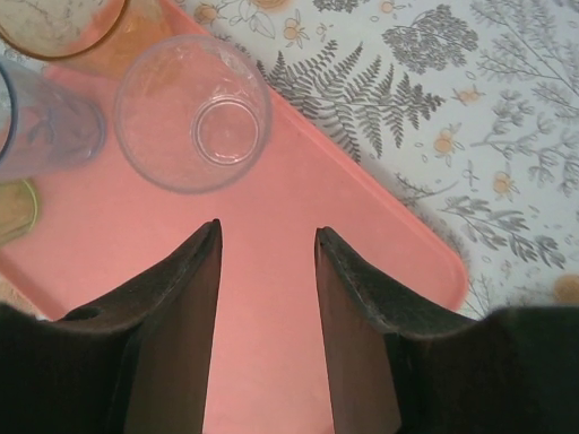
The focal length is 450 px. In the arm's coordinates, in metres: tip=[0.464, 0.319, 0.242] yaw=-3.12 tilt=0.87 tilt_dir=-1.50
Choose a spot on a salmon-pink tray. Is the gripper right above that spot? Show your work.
Salmon-pink tray: pixel (107, 224)
Where the gripper would land: (287, 199)
Error right in the image ≈ -0.153 m
Error up in the image ≈ -0.022 m
Image right, in the arm's axes = (cos(yaw), sin(yaw)) = (cos(-3.12), sin(-3.12)) = (-1.000, -0.022)
Image up, in the arm's axes = (-sin(yaw), cos(yaw)) = (0.022, -1.000)
Move = error right · image right + error up · image up = -0.153 · (-1.000, -0.022) + (-0.022) · (0.022, -1.000) = (0.153, 0.025) m
Goal = tip + move = (0.464, 0.319) + (0.153, 0.025) = (0.617, 0.344) m
Distance to move = √(0.153² + 0.025²) = 0.155 m
Lined up (within 0.02 m)? 0.155 ≥ 0.02, so no
